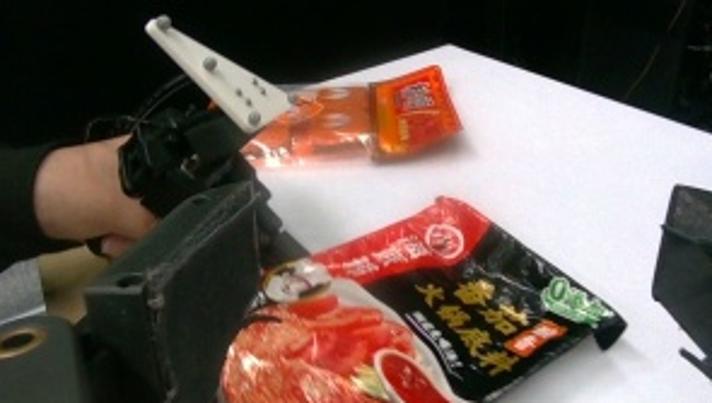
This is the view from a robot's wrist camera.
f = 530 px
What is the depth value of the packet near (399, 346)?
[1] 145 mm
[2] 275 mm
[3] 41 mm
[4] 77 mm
2
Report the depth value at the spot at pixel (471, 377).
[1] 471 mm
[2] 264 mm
2
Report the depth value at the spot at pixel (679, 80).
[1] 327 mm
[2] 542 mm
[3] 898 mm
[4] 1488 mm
4
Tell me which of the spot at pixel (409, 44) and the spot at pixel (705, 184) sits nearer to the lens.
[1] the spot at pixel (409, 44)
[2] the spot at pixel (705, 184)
2
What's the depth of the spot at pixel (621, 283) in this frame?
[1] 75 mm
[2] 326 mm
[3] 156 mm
2
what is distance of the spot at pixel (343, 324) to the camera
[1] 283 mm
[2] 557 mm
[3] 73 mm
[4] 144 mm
1
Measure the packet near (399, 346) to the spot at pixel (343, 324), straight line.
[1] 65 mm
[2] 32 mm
2
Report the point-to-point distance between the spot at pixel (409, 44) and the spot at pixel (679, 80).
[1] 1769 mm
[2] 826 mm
2
